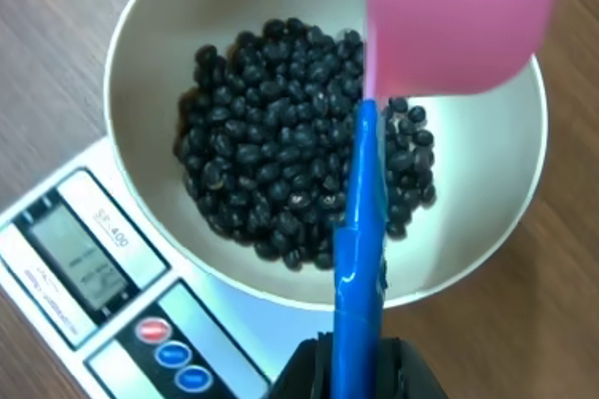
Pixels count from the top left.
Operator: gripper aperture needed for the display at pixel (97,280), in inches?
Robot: 0.7 inches.
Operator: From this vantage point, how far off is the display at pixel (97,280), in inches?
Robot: 9.3 inches.
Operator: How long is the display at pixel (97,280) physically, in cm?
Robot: 5.0 centimeters.
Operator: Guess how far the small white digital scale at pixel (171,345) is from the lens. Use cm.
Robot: 23.2 centimeters.
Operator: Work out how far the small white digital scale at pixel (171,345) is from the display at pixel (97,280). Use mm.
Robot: 46 millimeters.
